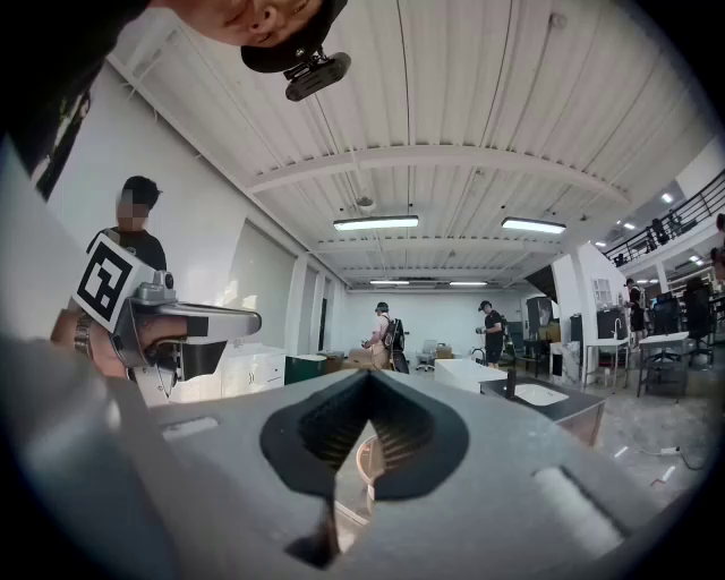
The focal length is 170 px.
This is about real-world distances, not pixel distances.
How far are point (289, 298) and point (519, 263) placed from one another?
20.364 ft

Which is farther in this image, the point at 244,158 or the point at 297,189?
the point at 297,189

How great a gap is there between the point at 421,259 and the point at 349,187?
9.878 ft

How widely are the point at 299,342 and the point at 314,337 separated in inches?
21.94

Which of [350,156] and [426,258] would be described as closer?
[350,156]

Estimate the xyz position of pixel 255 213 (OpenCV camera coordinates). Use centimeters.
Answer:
(-175.9, -116.0, 239.4)

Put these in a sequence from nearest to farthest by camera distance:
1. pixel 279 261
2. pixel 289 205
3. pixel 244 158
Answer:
pixel 244 158
pixel 289 205
pixel 279 261

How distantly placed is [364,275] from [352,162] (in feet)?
13.195

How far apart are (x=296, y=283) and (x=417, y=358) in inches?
173.32

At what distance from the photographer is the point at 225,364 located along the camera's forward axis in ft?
4.472

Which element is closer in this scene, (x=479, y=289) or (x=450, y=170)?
(x=450, y=170)

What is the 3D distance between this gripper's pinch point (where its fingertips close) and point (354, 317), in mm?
6103

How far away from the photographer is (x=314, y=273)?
468.2 cm

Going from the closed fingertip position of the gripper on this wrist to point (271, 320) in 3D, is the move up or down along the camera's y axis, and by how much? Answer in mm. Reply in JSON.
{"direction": "down", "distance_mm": 618}

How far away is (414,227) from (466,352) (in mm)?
4772

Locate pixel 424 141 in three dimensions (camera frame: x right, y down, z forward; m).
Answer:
(0.634, -1.511, 1.429)

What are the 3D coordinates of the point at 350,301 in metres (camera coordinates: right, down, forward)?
(-0.481, 0.620, 6.189)

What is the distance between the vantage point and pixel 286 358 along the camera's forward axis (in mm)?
2563

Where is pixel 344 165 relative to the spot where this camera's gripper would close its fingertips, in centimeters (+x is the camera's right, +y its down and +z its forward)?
(-19.7, -134.3, 152.7)

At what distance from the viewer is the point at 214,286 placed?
69.24 inches

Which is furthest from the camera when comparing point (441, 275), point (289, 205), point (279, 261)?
point (441, 275)

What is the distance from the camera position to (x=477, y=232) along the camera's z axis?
2959 millimetres

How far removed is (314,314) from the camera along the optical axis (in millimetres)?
4561

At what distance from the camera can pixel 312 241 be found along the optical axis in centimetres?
375.3

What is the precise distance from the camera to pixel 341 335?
603.8 cm

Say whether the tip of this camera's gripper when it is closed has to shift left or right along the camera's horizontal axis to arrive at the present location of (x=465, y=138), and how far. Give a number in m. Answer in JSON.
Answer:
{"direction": "right", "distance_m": 1.061}

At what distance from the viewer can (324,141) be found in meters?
1.515
